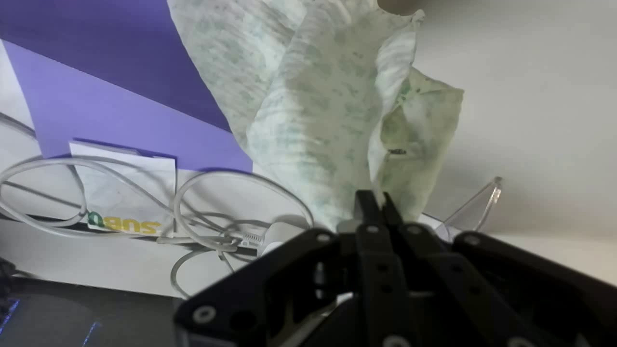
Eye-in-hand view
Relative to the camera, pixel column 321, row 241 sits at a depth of 117 millimetres.
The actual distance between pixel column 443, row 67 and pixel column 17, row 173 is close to 547 millimetres.
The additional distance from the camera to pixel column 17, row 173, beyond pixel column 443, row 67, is 88 millimetres.
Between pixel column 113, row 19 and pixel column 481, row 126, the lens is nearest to pixel column 113, row 19.
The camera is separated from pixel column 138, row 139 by 434 millimetres.
